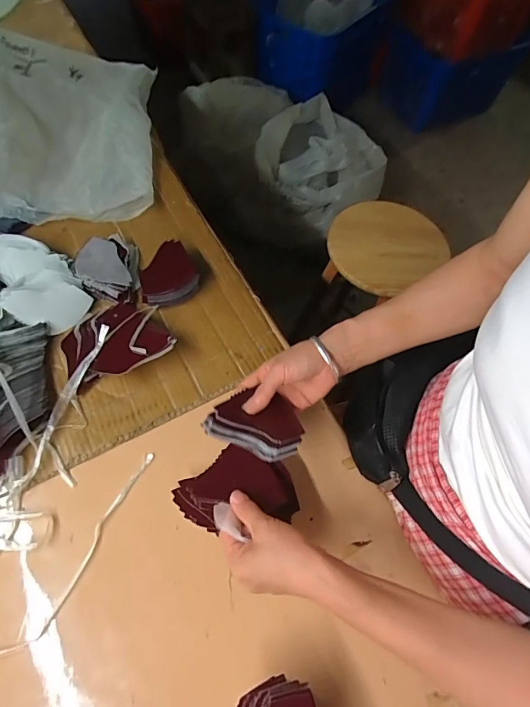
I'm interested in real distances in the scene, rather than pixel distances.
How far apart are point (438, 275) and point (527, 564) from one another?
0.900 feet

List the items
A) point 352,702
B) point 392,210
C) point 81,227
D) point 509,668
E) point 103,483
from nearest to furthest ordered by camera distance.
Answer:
point 509,668
point 352,702
point 103,483
point 81,227
point 392,210

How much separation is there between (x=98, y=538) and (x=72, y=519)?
0.04 meters

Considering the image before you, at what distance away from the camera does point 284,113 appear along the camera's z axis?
64.04 inches

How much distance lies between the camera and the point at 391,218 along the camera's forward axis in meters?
0.96

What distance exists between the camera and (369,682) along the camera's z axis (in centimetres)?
40.2

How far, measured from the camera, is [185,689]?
0.40 meters

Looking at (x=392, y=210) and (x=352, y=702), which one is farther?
(x=392, y=210)

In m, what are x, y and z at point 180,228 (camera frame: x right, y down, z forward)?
(-0.144, -0.215, 0.690)

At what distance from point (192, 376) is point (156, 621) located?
0.28m

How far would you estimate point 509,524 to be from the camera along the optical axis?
31.4 centimetres

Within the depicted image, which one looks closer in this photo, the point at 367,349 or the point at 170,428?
the point at 367,349

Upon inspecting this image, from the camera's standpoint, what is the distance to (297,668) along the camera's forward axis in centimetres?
40.8

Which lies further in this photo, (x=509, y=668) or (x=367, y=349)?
(x=367, y=349)

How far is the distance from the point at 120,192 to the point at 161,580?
59.5 cm

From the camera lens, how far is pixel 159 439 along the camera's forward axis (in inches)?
20.14

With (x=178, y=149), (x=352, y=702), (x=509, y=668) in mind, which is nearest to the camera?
(x=509, y=668)

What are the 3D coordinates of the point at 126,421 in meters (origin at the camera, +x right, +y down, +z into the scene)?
(-0.180, 0.088, 0.522)

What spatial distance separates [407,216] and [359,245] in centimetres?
15.4

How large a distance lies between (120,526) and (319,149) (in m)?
1.47

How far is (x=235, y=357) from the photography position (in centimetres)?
56.6

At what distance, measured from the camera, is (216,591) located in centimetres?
44.0

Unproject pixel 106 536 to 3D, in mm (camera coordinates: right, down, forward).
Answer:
(-180, 209, 458)
